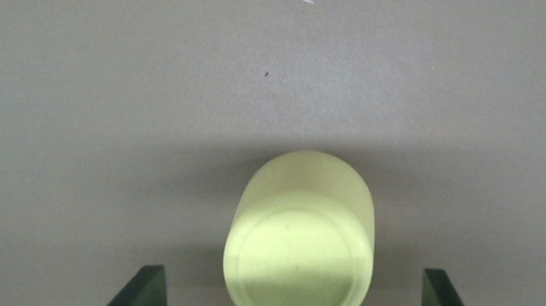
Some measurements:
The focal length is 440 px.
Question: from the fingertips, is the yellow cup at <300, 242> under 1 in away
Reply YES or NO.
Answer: YES

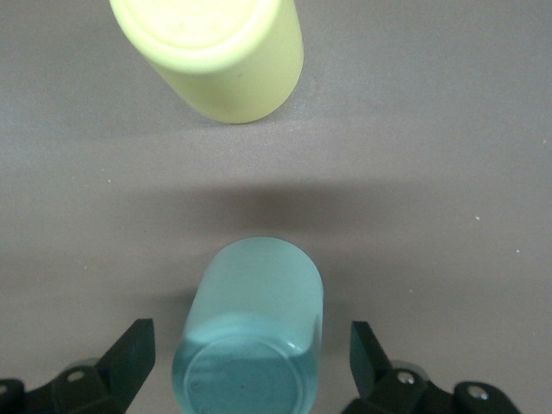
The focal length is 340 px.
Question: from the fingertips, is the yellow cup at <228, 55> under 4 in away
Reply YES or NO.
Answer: NO

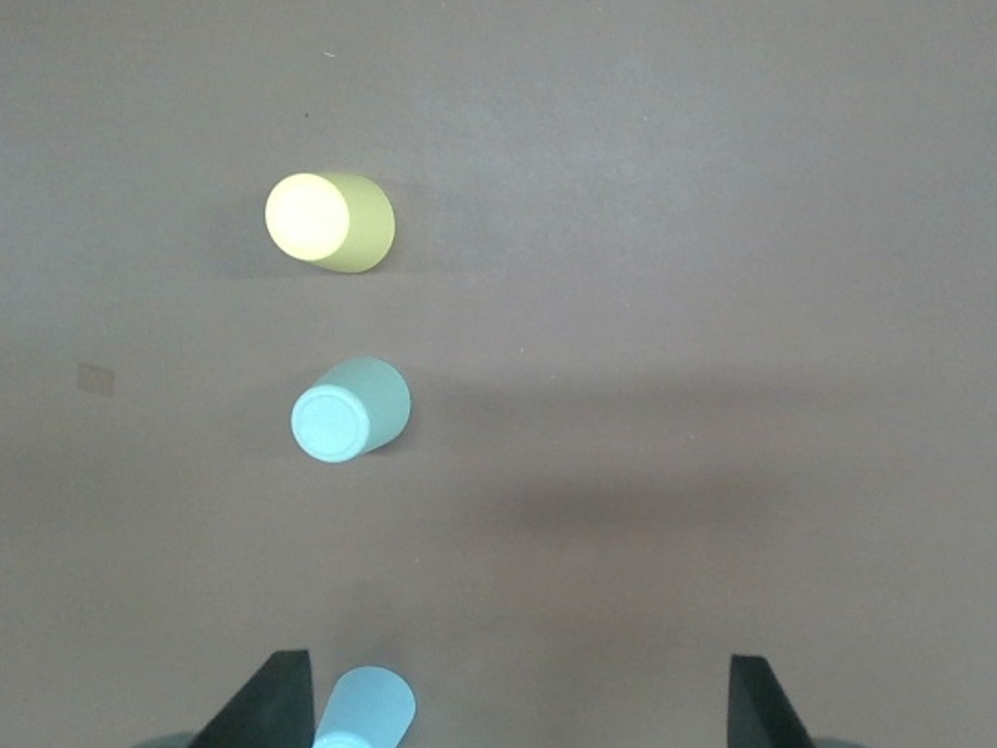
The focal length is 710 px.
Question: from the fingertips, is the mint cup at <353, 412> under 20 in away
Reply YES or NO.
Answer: YES

